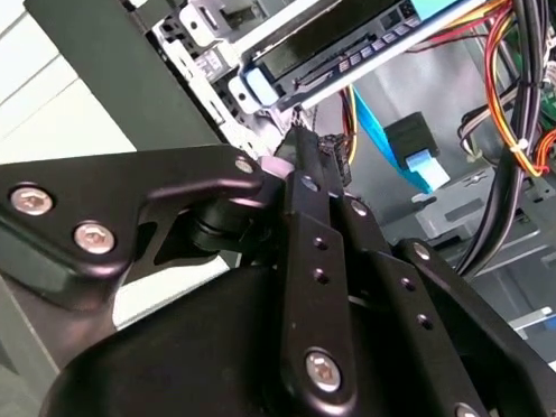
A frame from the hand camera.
1. Looking at this photo, what's the depth of the surface at (466, 103)? Answer in a sentence.
It's roughly 34.1 cm from the lens.
2. How far off is the surface at (548, 186) from whoever took this picture? Tell me briefly.
30.2 cm or so.
3. Camera-wise, the surface at (167, 201) or the surface at (370, 204), which is closer? Tell me briefly.
The surface at (167, 201).
